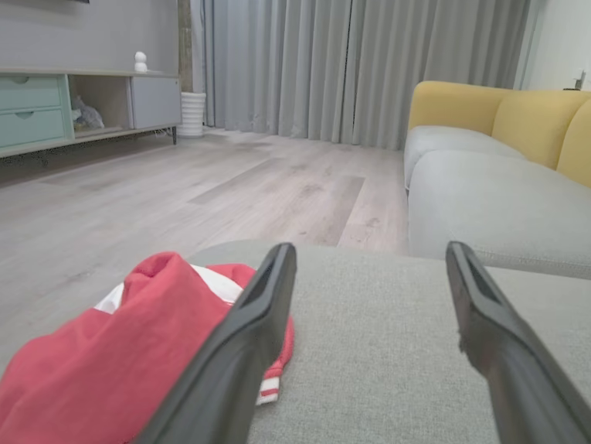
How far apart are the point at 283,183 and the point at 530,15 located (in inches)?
109.28

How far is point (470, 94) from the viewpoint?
2.604m

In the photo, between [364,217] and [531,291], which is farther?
[364,217]

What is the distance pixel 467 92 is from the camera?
8.585ft

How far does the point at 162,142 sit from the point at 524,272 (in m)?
3.078

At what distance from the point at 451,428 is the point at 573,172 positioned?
149.7 centimetres

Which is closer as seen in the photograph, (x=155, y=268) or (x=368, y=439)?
(x=368, y=439)

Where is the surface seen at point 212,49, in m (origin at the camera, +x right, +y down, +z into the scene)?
(-0.801, -1.700, 3.922)

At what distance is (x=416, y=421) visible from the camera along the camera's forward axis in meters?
0.232

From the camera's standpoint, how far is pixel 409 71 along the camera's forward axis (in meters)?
3.500

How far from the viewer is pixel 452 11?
3240mm

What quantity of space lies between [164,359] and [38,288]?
1109 millimetres

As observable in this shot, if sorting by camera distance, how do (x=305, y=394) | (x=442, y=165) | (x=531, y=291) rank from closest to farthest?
(x=305, y=394)
(x=531, y=291)
(x=442, y=165)

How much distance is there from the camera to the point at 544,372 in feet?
0.199

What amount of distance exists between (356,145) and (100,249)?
114.48 inches

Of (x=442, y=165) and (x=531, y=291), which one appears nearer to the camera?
(x=531, y=291)

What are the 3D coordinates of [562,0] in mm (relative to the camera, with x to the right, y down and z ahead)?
(1856, -1577, 2315)

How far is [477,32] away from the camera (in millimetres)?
3236

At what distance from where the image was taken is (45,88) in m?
1.984

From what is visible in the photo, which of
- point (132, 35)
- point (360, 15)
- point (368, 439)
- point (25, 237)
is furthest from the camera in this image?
point (360, 15)

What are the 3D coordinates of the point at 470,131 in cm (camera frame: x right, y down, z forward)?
(113.9, -59.8, 231.9)

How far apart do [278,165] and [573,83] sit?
1.956 m

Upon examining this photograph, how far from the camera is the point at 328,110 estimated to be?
380.6cm
